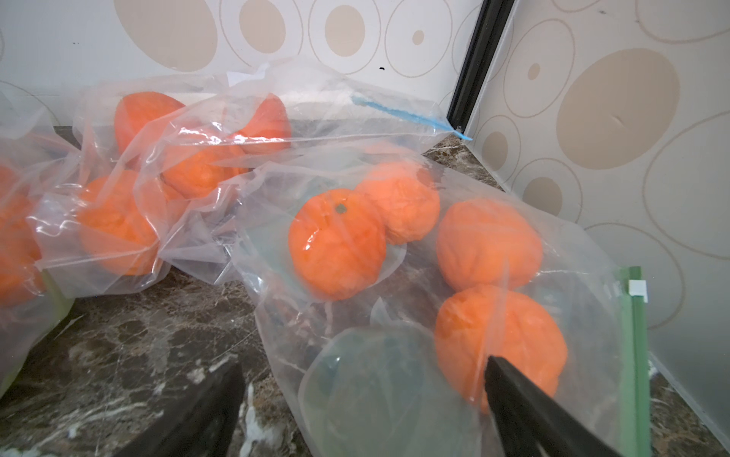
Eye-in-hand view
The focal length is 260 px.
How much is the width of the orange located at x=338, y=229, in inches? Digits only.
2.5
